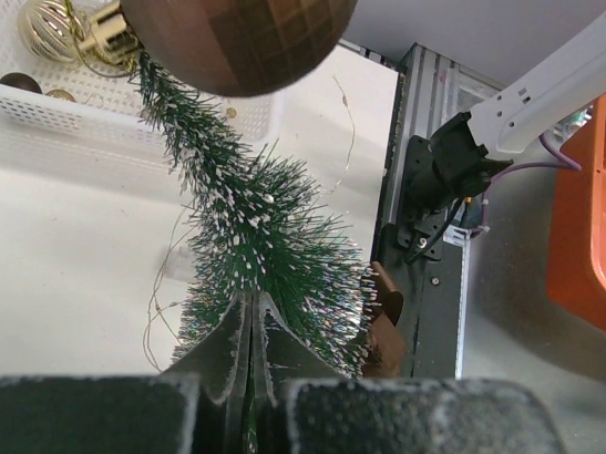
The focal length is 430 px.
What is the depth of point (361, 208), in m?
0.597
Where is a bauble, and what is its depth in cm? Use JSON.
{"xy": [237, 30], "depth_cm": 7.5}
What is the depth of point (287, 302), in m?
0.169
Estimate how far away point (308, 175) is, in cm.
59.3
